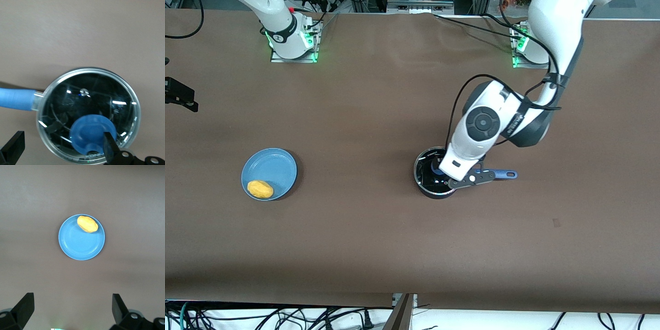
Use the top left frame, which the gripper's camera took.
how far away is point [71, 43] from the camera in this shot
283 millimeters.
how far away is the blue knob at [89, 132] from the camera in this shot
177 millimeters.
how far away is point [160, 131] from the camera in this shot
342 millimeters.
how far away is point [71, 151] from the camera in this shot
236 millimeters.
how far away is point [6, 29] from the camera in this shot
265 millimeters.
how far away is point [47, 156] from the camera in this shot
321 millimeters.
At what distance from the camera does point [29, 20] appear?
267 millimeters.
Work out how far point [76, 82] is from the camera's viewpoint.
218 millimeters.
